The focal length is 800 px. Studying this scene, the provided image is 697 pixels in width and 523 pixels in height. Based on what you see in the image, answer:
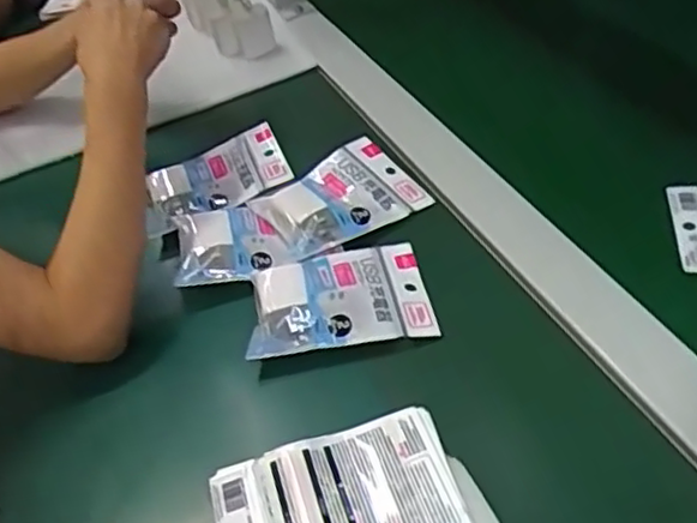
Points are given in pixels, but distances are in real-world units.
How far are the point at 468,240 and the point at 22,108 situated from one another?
0.49 m

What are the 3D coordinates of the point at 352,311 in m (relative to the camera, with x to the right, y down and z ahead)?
(0.002, 0.036, 0.571)

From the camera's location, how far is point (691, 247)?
604mm

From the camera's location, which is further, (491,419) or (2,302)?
(491,419)

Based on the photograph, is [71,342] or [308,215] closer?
[71,342]

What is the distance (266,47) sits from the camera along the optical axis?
2.966 feet

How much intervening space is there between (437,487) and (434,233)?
229 millimetres

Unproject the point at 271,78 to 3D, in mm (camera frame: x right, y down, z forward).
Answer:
(-86, -205, 888)

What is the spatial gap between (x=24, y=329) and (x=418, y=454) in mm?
289

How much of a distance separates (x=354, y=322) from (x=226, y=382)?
0.14 meters

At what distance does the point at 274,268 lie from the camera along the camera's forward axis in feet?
2.04

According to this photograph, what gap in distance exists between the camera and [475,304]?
587mm

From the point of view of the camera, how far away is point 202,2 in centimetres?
87.6

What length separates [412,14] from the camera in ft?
4.00

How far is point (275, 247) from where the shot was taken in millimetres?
643

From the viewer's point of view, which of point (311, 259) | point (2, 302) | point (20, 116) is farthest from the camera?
point (20, 116)

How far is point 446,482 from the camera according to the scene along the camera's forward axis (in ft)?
1.55

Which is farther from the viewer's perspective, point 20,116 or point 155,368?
point 20,116

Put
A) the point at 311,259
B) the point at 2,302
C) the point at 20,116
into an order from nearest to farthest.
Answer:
the point at 2,302, the point at 311,259, the point at 20,116

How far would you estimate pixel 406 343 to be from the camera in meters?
0.56

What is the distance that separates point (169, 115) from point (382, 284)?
0.37 metres

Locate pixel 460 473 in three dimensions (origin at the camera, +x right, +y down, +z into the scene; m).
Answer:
(0.067, 0.127, 0.481)

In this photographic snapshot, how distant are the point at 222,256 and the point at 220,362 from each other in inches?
3.43
